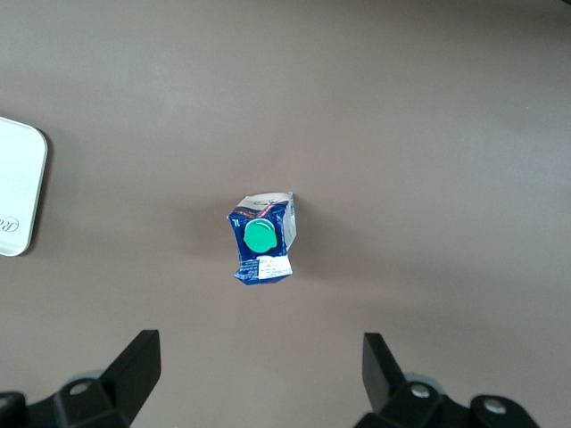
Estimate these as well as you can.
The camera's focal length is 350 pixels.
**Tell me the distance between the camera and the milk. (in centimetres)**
Seen from the camera, the milk lies at a depth of 34.8 centimeters.

